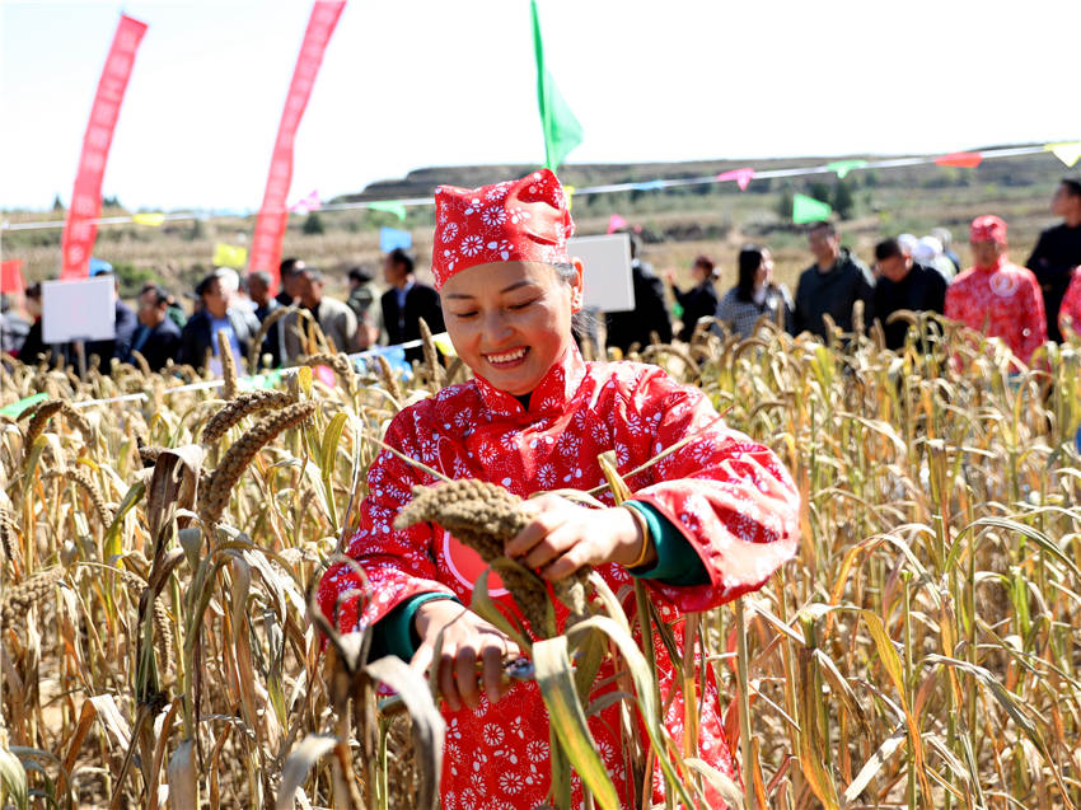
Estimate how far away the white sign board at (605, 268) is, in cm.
429.3
